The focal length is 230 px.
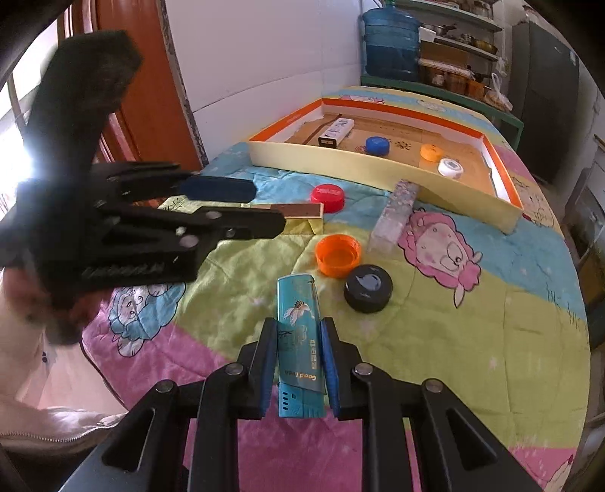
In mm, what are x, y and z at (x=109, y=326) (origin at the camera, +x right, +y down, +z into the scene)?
(-159, 52, 140)

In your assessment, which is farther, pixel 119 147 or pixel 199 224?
pixel 119 147

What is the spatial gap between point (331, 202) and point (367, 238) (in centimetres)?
4.5

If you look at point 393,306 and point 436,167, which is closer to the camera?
point 393,306

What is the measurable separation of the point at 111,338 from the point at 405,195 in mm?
269

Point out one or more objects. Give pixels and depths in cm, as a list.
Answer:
- teal lighter [299,341]: 11.4 cm
- quilt [473,333]: 11.5 cm
- matchbox [299,210]: 17.4 cm

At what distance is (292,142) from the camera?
28.8 cm

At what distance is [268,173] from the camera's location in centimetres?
24.3

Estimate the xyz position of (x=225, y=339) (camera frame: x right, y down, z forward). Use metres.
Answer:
(-0.046, 0.047, 0.134)

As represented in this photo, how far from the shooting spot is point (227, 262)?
171 millimetres

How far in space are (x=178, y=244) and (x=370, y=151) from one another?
24.7cm

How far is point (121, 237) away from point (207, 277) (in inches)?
3.73

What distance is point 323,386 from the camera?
0.100 m

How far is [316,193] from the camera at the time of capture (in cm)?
19.4

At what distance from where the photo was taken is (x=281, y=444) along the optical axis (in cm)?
9.3

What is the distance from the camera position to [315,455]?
88 mm

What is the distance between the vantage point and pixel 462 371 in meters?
0.102

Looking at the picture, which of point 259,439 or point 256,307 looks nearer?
point 259,439
